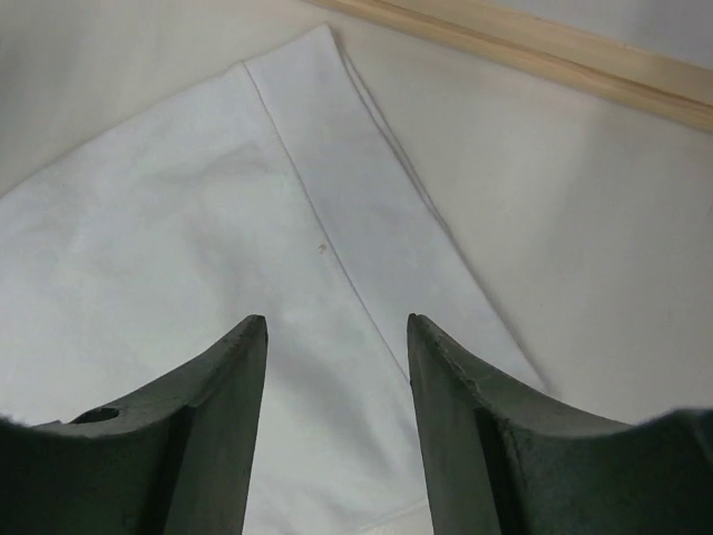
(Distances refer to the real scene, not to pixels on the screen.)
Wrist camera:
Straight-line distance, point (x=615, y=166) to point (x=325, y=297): 20.2 centimeters.
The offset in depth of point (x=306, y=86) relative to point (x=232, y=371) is 23.2 centimeters.
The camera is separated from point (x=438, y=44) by 32.5 centimeters.
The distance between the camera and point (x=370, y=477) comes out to 30.4 centimeters.
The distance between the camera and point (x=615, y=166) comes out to 30.9 centimeters.
